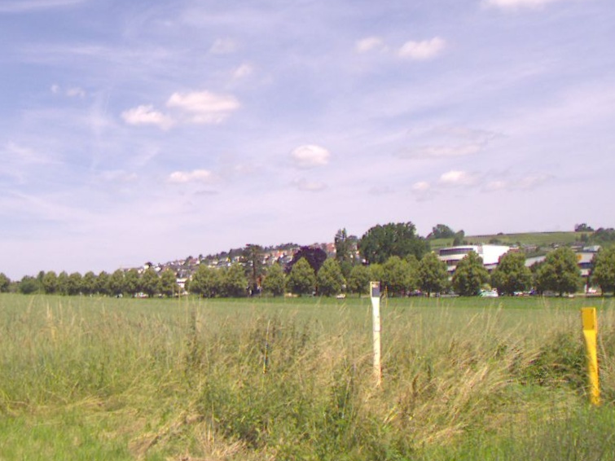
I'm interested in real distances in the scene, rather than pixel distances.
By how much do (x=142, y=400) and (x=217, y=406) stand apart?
4.03ft

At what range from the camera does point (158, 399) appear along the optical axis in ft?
29.7

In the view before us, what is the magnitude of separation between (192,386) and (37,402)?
184cm

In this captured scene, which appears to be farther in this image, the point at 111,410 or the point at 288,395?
the point at 111,410

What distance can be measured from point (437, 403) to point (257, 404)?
1674 millimetres

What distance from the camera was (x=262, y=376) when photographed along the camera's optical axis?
8.89m

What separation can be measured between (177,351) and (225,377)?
2211mm

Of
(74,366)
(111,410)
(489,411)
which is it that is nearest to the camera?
(489,411)

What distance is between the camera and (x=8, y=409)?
853cm

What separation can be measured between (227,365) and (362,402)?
2.46 meters

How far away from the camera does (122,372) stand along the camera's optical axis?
29.3ft

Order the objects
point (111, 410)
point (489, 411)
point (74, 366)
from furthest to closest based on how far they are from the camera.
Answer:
1. point (74, 366)
2. point (111, 410)
3. point (489, 411)

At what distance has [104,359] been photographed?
8870mm

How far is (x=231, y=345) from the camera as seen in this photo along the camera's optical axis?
992cm

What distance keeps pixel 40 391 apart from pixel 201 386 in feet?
6.52

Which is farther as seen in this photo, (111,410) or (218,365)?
(218,365)

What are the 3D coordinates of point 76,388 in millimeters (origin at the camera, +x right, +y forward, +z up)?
(-2732, 9200, -1802)

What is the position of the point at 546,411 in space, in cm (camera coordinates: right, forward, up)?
(224, 819, -168)

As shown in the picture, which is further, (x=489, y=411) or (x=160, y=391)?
(x=160, y=391)

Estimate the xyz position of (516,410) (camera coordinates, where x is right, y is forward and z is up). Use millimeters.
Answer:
(1909, 7964, -1624)

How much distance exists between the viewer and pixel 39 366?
8.98 meters

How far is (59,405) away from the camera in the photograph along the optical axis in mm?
8854

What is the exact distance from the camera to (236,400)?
7.85m
